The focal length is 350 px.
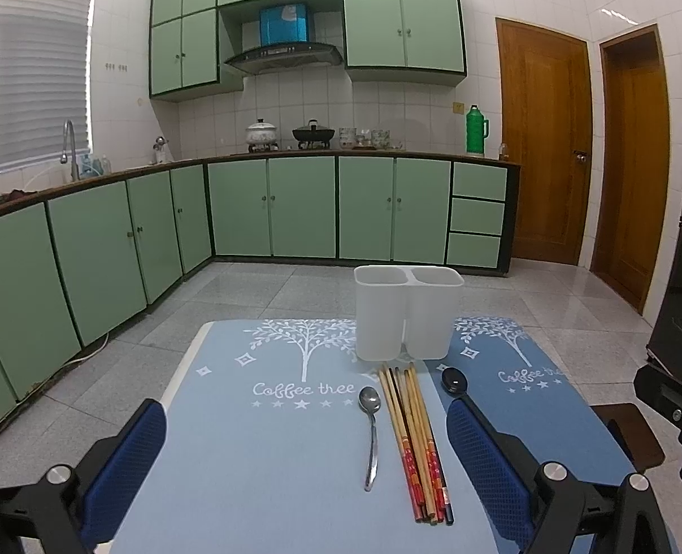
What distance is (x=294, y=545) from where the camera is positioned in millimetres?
229

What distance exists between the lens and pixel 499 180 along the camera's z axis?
2.031 m

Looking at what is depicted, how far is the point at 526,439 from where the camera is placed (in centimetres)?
34.0

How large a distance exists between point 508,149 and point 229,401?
2.797 metres

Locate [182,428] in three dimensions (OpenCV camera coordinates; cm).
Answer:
(-18.5, 17.8, 34.9)

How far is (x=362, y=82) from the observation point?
7.927 ft

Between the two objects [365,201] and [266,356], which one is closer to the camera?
[266,356]

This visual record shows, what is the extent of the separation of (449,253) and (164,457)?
219.8cm

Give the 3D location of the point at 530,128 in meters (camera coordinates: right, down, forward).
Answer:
(1.562, -1.222, 2.338)

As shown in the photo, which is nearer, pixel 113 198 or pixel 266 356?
pixel 266 356

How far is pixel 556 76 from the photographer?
2.121 m

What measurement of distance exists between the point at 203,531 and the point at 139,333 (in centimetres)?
156.6

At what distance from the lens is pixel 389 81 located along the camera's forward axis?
2.368 meters

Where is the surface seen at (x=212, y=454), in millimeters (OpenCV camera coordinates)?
(-135, 191, 319)

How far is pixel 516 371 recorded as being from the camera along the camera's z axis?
468mm

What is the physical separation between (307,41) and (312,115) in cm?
62.8

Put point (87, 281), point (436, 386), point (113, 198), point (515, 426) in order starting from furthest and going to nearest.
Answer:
point (113, 198) → point (87, 281) → point (436, 386) → point (515, 426)

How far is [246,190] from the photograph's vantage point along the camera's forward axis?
7.564 ft

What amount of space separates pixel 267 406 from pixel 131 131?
257.4 cm

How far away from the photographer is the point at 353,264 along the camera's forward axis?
239.9 centimetres

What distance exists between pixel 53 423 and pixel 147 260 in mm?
1042

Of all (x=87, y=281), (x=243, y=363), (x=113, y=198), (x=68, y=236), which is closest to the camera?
(x=243, y=363)

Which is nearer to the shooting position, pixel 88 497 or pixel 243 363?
pixel 88 497
